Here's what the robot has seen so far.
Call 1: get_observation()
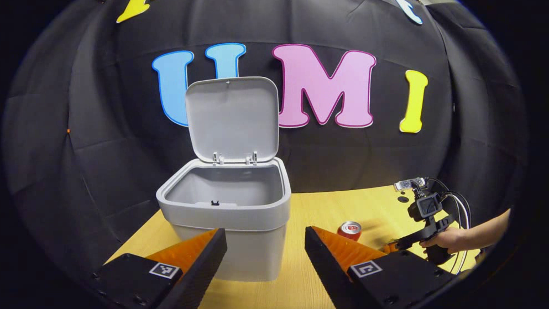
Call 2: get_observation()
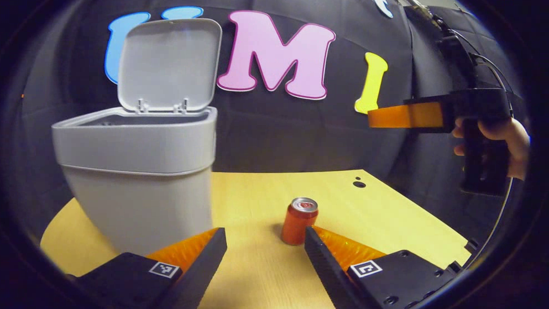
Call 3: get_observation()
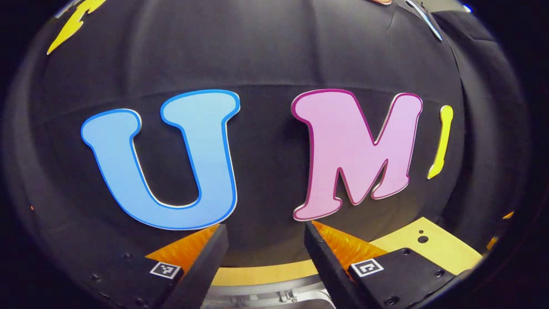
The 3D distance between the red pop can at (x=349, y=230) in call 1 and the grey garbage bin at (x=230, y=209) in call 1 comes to 32.4 cm.
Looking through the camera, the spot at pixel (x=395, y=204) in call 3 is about 45.2 cm away.
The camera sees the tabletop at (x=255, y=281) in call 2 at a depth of 24.5 cm.
